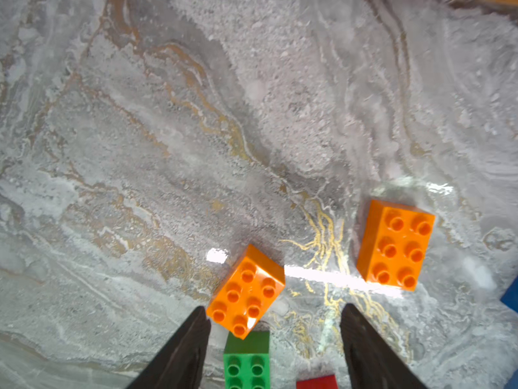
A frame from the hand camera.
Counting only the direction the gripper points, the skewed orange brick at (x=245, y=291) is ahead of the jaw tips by 36 mm.
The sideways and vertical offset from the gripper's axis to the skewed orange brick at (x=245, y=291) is 19 mm to the left and 29 mm down.
